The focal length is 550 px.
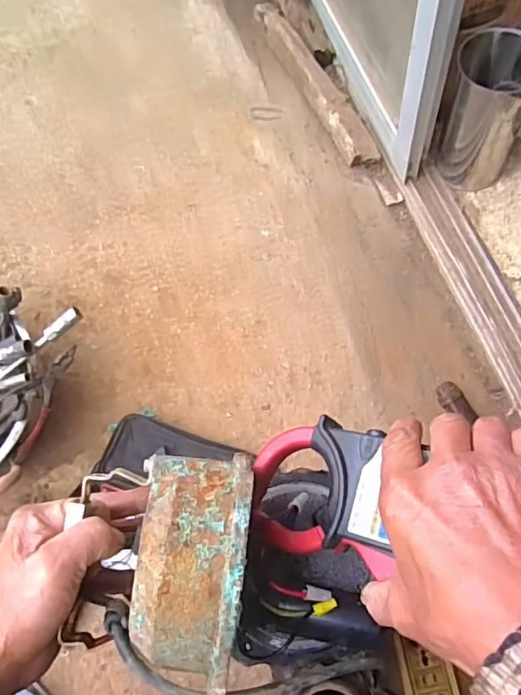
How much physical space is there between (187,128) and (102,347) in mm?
458

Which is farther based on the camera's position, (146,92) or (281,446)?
(146,92)

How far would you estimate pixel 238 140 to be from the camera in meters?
1.062

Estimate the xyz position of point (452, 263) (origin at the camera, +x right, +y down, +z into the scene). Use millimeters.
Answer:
(338, -144, 985)

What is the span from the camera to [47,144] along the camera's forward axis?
3.636 ft

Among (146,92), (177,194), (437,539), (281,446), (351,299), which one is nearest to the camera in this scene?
(437,539)

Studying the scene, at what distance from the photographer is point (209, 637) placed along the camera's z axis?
0.939ft

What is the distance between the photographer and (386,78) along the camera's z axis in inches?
41.70

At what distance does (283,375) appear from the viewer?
838mm

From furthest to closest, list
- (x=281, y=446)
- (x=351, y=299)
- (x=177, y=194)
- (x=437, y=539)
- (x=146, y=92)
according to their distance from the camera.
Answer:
(x=146, y=92) → (x=177, y=194) → (x=351, y=299) → (x=281, y=446) → (x=437, y=539)

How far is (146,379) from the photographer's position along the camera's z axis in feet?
2.839

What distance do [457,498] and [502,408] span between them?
2.252 feet

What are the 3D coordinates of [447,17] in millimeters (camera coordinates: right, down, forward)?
(252, -437, 791)

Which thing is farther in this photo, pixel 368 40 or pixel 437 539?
pixel 368 40

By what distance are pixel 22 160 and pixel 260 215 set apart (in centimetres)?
47.3

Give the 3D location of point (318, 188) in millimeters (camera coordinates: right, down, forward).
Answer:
(106, -281, 1032)

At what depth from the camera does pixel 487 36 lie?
0.928m

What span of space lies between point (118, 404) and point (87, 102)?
2.093 ft

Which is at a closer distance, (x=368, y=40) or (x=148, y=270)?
(x=148, y=270)

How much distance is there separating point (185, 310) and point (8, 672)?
2.147 feet

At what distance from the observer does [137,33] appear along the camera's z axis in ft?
3.983

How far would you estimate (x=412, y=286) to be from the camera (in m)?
0.969

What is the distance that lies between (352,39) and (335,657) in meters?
1.148
